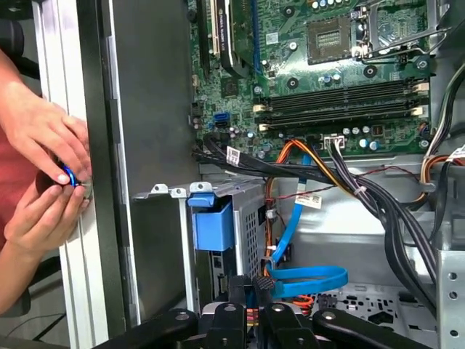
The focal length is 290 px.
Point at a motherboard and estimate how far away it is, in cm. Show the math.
Pixel: (312, 72)
Endpoints: (192, 80), (429, 80)
Apparent size = 429 - 192 = 237 px
Actual size ≈ 24.2 cm
Depth = focal length · actual size / apparent size = 290 · 24.2 / 237 = 29.6 cm
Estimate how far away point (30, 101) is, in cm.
44.2
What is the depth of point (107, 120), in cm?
20.6
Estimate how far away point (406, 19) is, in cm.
26.4
